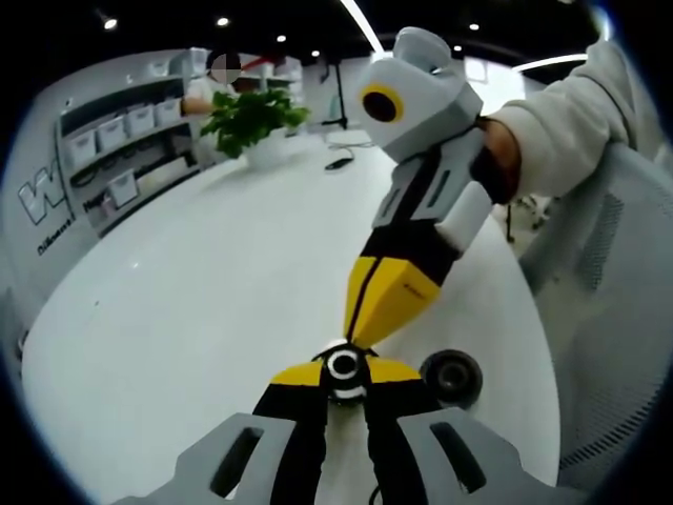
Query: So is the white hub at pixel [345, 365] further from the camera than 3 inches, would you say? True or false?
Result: true
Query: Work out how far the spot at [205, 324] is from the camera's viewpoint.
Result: 6.9 inches
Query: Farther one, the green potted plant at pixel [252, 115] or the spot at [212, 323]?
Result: the green potted plant at pixel [252, 115]
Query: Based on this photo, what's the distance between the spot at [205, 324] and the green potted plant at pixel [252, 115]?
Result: 24.0 inches
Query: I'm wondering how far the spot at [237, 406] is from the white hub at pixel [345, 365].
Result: 3.2 inches
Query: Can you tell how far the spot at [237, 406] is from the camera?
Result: 4.5 inches
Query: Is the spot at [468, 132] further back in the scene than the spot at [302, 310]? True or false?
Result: false
